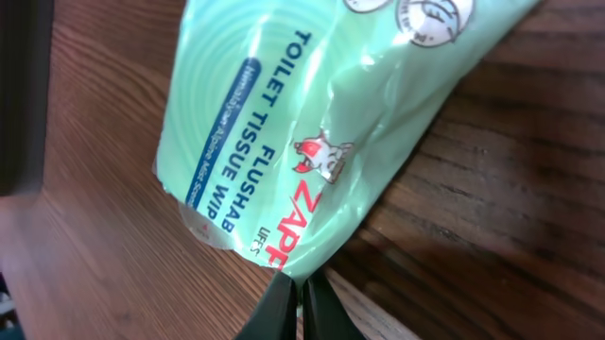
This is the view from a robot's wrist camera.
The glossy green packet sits 6.1 centimetres from the gripper's fingertips.
